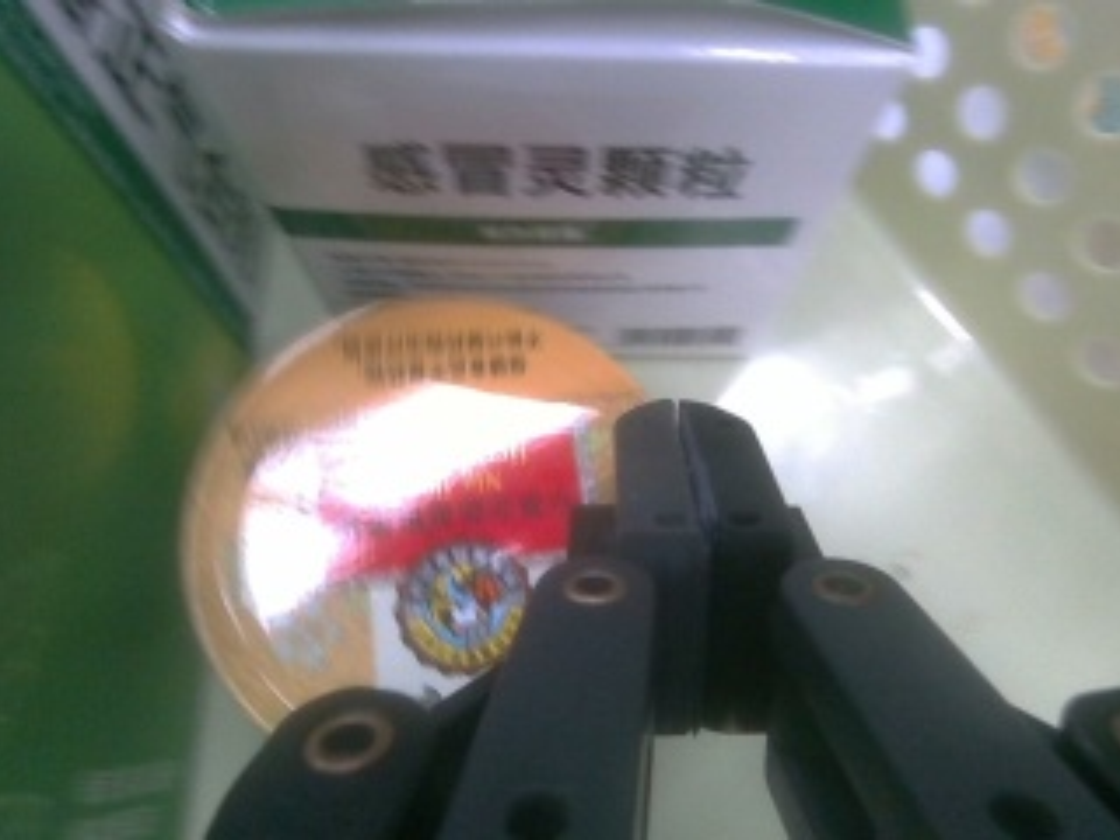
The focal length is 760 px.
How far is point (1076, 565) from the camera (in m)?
0.14
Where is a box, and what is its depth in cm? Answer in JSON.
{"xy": [85, 47], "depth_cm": 9.7}
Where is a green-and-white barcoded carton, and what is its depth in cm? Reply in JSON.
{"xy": [579, 159], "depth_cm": 9.2}
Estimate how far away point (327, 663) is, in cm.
10.2
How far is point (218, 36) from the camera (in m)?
0.07
